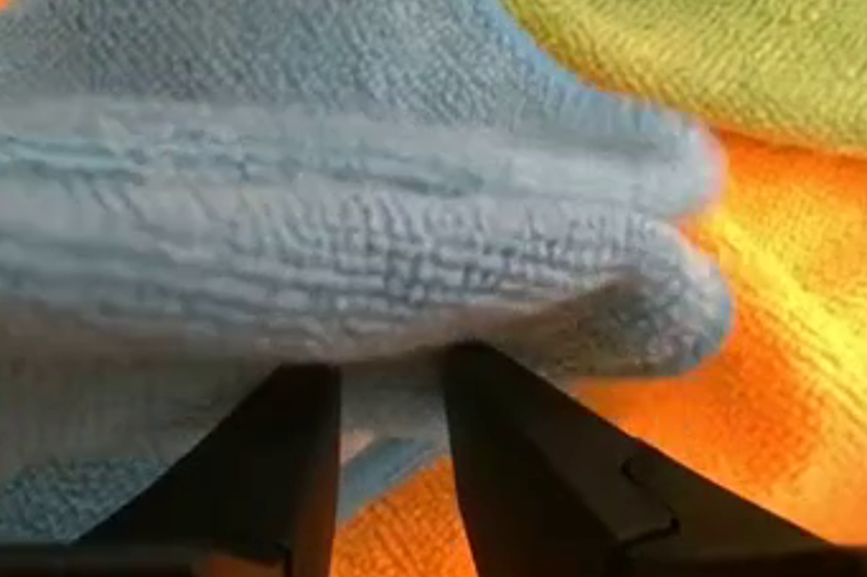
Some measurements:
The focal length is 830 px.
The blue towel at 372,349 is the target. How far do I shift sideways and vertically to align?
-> 0.5 centimetres left, 1.0 centimetres up
